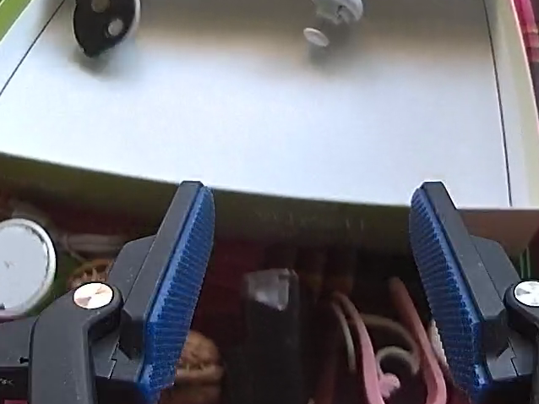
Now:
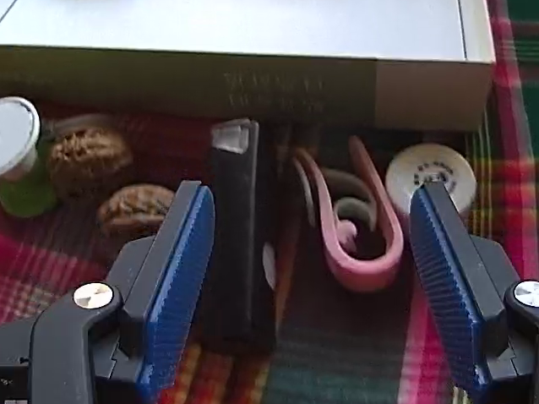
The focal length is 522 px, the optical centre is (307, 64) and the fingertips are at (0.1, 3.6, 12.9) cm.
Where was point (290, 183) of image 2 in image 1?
[326, 319]
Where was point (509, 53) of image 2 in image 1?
out of view
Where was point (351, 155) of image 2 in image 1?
[391, 297]
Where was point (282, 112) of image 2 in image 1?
[317, 240]
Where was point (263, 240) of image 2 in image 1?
[306, 396]
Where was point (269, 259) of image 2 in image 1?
out of view
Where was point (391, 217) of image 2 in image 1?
[434, 368]
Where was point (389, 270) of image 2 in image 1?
out of view
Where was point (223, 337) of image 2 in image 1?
out of view
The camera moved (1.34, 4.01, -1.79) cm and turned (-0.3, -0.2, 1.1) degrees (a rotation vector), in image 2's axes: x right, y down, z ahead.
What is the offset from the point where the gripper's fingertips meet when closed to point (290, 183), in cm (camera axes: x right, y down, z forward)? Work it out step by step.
Same point in image 1: (326, 319)
Lens distortion: too large to triangulate
Depth by eye ≈ 17.0 cm
Right of the camera = (x − centre x) × depth ÷ focal length = (290 − 307) × 17.0 ÷ 522 = -0.6 cm
Down from the camera = (y − centre y) × depth ÷ focal length = (183 − 64) × 17.0 ÷ 522 = 3.9 cm
From the fingertips = (right, down, depth) − fingertips = (-0.6, 3.9, 17.0) − (0.1, 3.6, 12.9) = (-0.7, 0.3, 4.1) cm
Would closing now pinch that exact spot? no
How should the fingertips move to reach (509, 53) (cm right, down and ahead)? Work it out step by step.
Same point in image 1: out of view, so can't triangulate
Depth by eye ≈ 20.4 cm
Right of the camera ≈ 8.4 cm
Down from the camera ≈ -0.4 cm
From the fingertips = (right, down, depth) − fingertips = (8.4, -0.4, 20.4) − (0.1, 3.6, 12.9) = (8.3, -4.0, 7.5) cm
Would closing now pinch that exact spot? no
